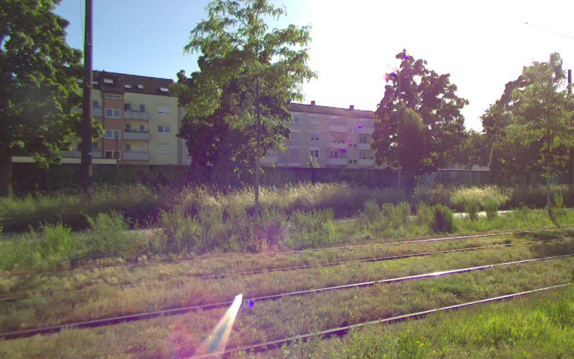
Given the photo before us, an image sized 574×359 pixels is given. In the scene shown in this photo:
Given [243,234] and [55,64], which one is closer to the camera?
[243,234]

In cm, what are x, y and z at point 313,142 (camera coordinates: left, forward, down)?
(-481, 7709, -630)

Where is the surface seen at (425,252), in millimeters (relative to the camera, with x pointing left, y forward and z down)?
(-2669, 8170, 1345)

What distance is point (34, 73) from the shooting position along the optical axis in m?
20.6

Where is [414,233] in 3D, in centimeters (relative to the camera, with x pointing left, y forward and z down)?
(-331, 1108, 136)

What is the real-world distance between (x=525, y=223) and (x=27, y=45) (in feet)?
72.0

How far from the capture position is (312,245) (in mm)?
8645

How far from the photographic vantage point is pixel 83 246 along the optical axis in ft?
27.6

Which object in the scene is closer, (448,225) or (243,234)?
(243,234)

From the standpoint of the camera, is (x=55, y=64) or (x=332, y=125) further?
(x=332, y=125)

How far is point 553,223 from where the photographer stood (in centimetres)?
1274

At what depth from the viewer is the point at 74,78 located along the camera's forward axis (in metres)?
24.3

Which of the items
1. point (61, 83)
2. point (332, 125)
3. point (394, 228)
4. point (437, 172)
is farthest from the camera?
point (332, 125)

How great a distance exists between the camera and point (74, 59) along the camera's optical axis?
23419mm

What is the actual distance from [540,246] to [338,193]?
1171cm

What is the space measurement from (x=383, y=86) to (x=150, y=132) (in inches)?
1647

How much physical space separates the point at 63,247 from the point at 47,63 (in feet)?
52.9

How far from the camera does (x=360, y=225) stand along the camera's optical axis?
1187 cm

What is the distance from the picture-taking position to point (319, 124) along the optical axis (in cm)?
7766

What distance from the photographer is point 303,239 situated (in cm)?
997

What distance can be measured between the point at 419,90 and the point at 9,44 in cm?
2686

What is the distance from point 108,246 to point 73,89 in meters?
17.0

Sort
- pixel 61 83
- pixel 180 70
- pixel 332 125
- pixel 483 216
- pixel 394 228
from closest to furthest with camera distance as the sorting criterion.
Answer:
pixel 394 228 → pixel 483 216 → pixel 61 83 → pixel 180 70 → pixel 332 125
